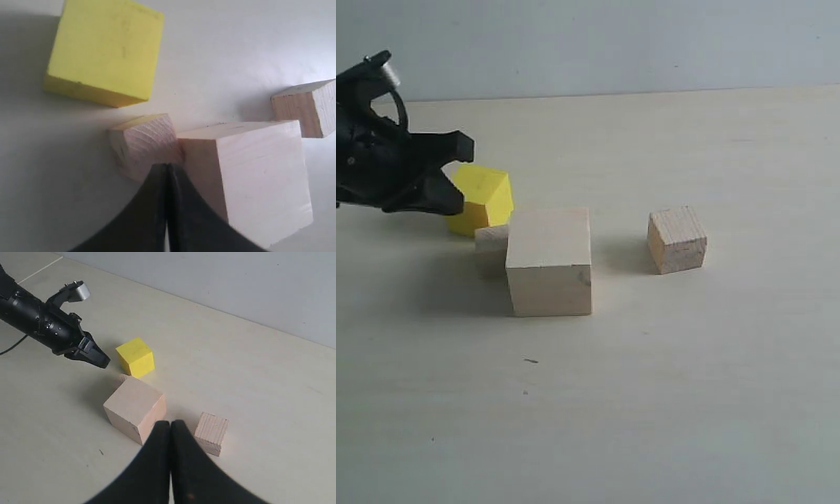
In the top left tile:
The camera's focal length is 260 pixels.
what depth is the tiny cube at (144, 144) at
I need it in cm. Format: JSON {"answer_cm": 17.6}
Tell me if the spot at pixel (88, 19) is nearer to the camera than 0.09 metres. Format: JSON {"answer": false}
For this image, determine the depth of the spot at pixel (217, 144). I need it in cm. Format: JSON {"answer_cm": 16.2}
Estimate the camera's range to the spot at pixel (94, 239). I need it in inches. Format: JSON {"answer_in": 2.5}
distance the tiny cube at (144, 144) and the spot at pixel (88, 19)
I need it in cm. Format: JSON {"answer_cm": 8.5}
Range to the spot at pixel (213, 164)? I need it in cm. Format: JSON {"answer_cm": 16.7}
